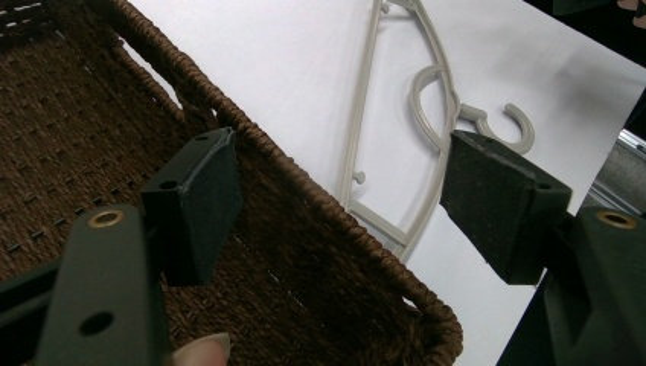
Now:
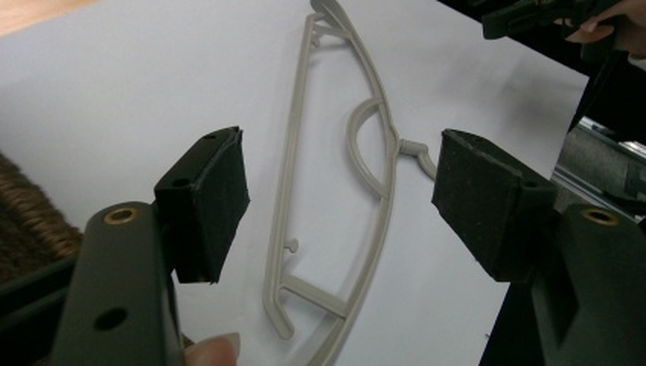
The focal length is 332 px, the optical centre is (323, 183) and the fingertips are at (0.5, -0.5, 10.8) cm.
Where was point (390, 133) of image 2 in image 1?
[451, 97]
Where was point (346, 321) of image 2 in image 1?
[406, 248]
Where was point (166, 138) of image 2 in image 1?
[244, 76]
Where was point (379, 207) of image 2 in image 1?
[438, 160]
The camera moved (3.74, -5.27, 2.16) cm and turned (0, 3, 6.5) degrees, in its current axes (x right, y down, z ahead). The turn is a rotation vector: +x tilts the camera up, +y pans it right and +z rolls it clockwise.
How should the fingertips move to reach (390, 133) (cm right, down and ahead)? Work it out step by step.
In image 1: (451, 97)
Lens distortion: small
Corrected for the turn = (451, 97) rotated by (0, -3, -6.5) degrees = (421, 86)
Parallax in y = 86 − 133 = -47 px
Pixels from centre = 86 − 183 = -97 px
Depth = (focal length × move down − pixels from centre × move ahead) / parallax = (332 × (-5.27) − (-97) × 2.16) / (-47) = (-1749.64 − (-209.52)) / (-47) = -1540.12 / (-47) = 32.8 cm
Right of the camera = (x − centre x) × depth / focal length = (390 − 323) × 32.8 / 332 = 6.6 cm
Down from the camera = (y − centre y) × depth / focal length = (133 − 183) × 32.8 / 332 = -4.9 cm
From the fingertips = (right, down, depth) − fingertips = (6.6, -4.9, 32.8) − (0.5, -0.5, 10.8) = (6.1, -4.4, 22.0) cm
Between the fingers? no
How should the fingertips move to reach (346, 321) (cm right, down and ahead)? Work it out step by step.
In image 1: (406, 248)
Lens distortion: small
Corrected for the turn = (406, 248) rotated by (0, -3, -6.5) degrees = (394, 238)
Parallax in y = 238 − 321 = -83 px
Pixels from centre = 238 − 183 = 55 px
Depth = (focal length × move down − pixels from centre × move ahead) / parallax = (332 × (-5.27) − 55 × 2.16) / (-83) = (-1749.64 − 118.8) / (-83) = -1868.44 / (-83) = 22.5 cm
Right of the camera = (x − centre x) × depth / focal length = (346 − 323) × 22.5 / 332 = 1.6 cm
Down from the camera = (y − centre y) × depth / focal length = (321 − 183) × 22.5 / 332 = 9.4 cm
From the fingertips = (right, down, depth) − fingertips = (1.6, 9.4, 22.5) − (0.5, -0.5, 10.8) = (1.1, 9.9, 11.7) cm
Between the fingers? no
